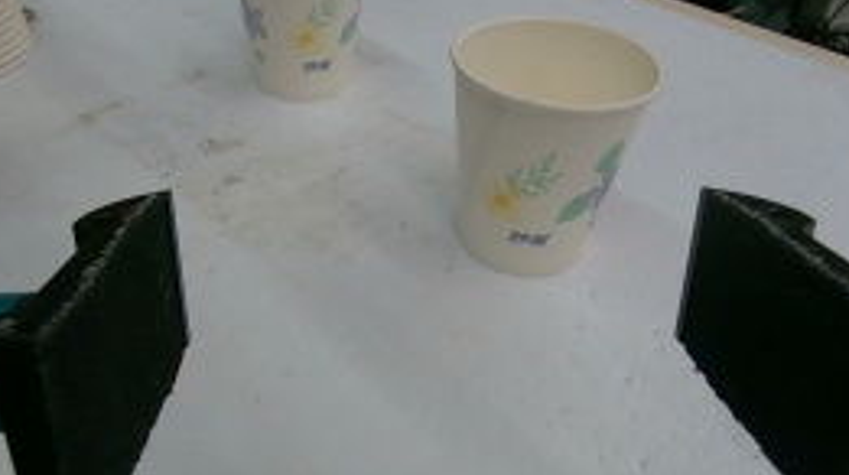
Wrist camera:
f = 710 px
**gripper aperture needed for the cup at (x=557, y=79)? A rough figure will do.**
Around 6 centimetres.

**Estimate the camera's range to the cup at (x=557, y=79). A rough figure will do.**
Around 27 centimetres.

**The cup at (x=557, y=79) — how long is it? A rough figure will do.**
Around 10 centimetres.

